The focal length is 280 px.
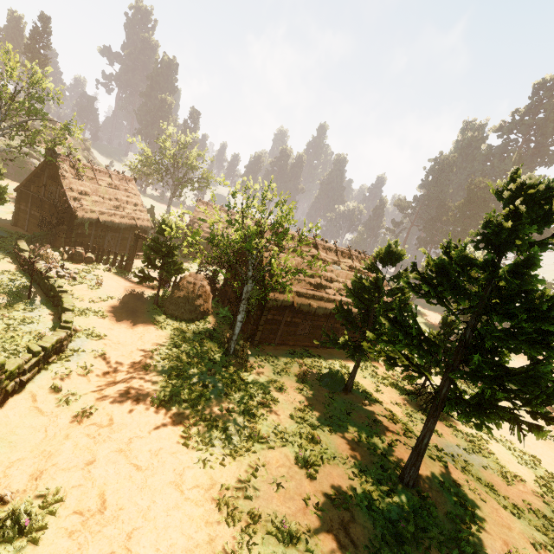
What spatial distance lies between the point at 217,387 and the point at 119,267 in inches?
663

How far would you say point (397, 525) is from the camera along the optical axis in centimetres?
873

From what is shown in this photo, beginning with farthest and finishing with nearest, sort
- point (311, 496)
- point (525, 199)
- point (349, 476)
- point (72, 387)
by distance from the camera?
point (72, 387) > point (349, 476) > point (311, 496) > point (525, 199)

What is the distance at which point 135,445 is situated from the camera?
9.30m

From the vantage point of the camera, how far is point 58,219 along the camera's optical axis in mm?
23016

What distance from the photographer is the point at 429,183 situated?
239 ft

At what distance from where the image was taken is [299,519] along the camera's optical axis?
8.26 metres

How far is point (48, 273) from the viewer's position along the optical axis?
674 inches

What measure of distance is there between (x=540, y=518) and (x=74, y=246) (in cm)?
3372

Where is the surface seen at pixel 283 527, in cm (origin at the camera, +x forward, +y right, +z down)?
(778, 18, 704)

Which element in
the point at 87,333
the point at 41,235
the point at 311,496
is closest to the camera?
the point at 311,496

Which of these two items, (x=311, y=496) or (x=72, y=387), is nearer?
(x=311, y=496)

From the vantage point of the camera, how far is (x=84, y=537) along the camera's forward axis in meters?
6.59

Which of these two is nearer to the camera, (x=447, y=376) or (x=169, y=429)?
(x=447, y=376)

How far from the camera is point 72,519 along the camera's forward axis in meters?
6.86

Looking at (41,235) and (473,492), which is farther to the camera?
(41,235)

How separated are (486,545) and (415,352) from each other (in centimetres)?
640

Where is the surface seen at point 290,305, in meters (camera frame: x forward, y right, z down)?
(19.12, 0.93, 1.94)

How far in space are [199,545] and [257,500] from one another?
2.07 meters

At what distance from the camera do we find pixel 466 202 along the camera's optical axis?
63.2 m

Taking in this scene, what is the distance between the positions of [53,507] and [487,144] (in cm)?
10308

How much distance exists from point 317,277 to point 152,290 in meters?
13.1

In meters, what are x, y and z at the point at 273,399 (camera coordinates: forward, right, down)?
(13.70, -0.15, 6.06)
